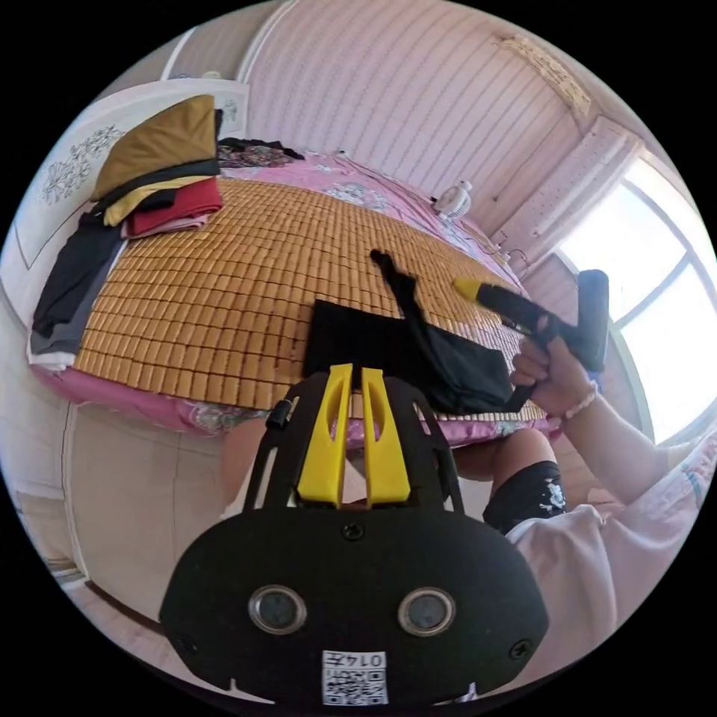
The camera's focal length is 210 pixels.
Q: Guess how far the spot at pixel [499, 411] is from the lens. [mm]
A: 547 millimeters
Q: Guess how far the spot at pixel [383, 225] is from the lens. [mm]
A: 850 millimeters
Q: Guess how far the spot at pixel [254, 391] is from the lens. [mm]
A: 333 millimeters
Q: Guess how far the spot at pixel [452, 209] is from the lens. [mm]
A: 1241 millimeters
